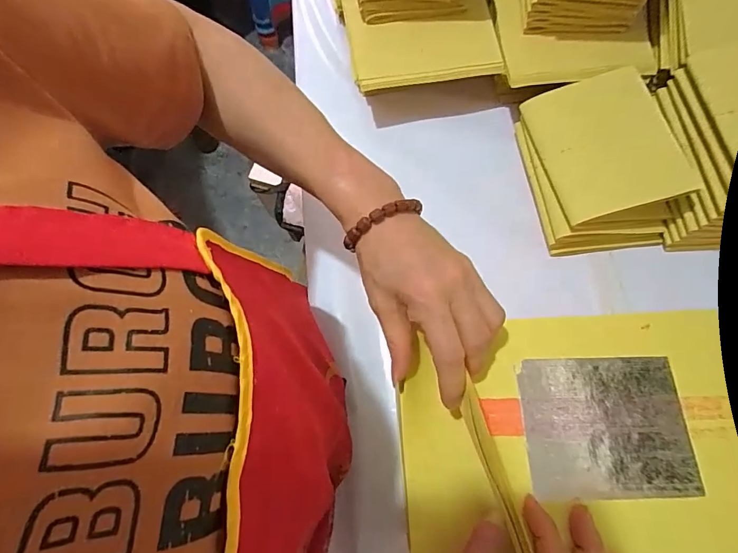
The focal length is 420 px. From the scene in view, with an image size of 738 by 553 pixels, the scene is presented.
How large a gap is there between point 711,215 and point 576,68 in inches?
8.04

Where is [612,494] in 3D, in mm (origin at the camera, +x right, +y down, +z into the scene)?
(153, 137, 267)

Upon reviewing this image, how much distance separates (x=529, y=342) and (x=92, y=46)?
0.312 meters

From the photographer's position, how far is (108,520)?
12.7 cm

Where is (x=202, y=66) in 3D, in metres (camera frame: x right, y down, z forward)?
(-0.109, -0.138, 0.278)

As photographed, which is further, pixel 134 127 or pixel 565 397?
pixel 565 397

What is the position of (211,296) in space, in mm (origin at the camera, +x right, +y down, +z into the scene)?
(-65, 8, 173)

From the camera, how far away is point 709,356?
29.5 cm

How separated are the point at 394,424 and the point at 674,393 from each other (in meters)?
0.222

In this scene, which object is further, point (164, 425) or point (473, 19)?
point (473, 19)

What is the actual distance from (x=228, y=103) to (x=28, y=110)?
0.130 meters

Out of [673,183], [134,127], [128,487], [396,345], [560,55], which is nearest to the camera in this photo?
[128,487]

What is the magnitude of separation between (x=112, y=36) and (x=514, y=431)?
327mm

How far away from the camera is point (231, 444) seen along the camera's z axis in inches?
6.44

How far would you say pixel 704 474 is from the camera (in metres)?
0.269

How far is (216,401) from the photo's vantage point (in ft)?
0.522

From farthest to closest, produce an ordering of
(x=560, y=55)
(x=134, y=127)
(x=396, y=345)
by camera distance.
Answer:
(x=560, y=55) > (x=396, y=345) > (x=134, y=127)

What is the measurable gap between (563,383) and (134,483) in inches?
10.31

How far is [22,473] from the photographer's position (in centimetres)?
11.7

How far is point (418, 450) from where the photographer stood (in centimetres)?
28.8

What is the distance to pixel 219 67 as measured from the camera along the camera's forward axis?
0.284 metres

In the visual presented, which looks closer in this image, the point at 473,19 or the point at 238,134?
the point at 238,134

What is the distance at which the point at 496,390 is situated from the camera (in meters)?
0.293
